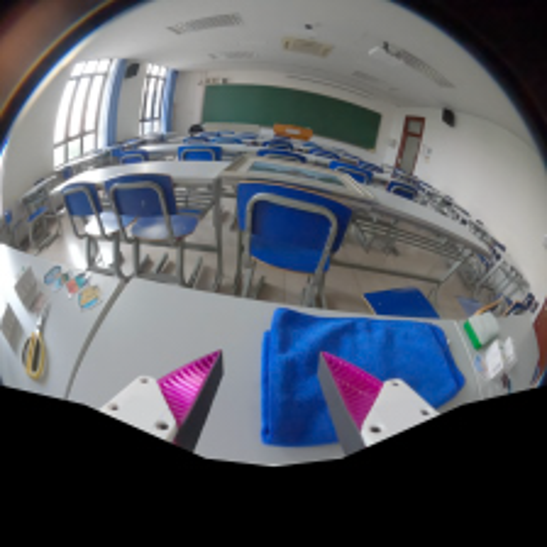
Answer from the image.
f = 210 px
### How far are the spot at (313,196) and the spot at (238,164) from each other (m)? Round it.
0.50 meters

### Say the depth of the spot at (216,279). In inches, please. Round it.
54 inches

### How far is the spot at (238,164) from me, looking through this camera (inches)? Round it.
36 inches

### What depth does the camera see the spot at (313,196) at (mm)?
608 millimeters

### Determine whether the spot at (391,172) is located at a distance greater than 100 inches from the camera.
yes

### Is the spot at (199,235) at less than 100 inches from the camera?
yes

